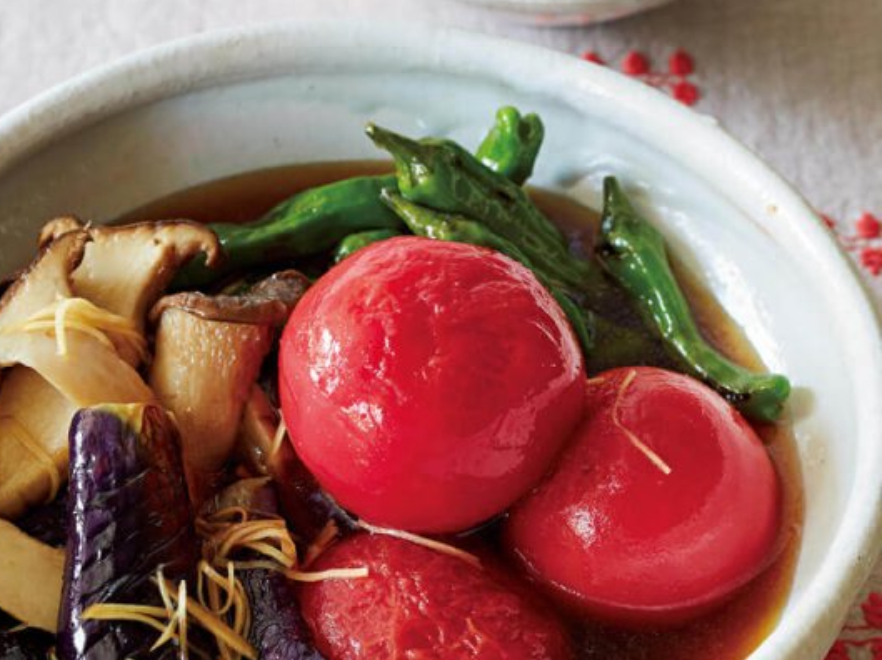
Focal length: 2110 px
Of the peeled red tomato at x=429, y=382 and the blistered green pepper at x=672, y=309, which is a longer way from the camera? the blistered green pepper
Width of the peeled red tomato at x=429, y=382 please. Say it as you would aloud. six centimetres
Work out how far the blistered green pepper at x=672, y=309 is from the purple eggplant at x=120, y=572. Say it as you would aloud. fifteen centimetres
